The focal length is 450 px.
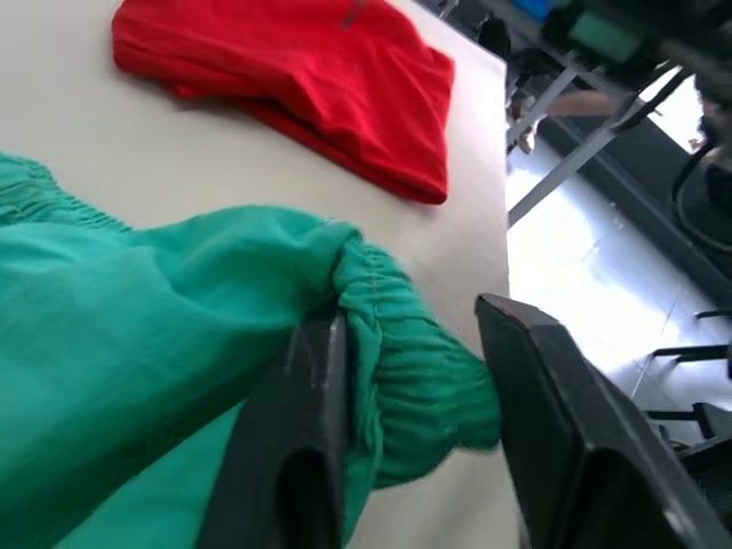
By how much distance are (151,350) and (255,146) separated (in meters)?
0.170

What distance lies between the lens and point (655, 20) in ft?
0.450

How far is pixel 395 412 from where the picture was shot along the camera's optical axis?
7.7 cm

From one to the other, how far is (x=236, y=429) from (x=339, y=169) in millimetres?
216

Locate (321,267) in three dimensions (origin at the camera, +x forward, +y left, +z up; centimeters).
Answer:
(9.0, 0.9, 0.1)

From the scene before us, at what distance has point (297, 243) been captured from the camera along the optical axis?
9.1cm

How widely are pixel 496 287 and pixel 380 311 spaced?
0.661 feet

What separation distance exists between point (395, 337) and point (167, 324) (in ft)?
0.143

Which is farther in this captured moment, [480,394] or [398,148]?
[398,148]

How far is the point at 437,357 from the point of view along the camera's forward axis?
3.16 inches

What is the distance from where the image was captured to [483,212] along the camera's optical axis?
316mm

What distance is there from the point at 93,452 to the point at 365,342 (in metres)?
0.052

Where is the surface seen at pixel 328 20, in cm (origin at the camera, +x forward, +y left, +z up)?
(35.5, 3.0, 20.1)

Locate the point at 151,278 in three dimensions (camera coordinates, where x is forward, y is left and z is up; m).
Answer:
(0.092, 0.044, -0.001)

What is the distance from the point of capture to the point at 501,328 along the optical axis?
8.2cm

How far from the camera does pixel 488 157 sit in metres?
0.377

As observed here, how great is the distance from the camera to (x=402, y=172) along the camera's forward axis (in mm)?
278

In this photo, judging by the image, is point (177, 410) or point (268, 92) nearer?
point (177, 410)

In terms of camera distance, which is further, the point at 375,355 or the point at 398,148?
the point at 398,148

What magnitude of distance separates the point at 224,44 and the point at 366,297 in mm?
221

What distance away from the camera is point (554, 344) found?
2.79 inches
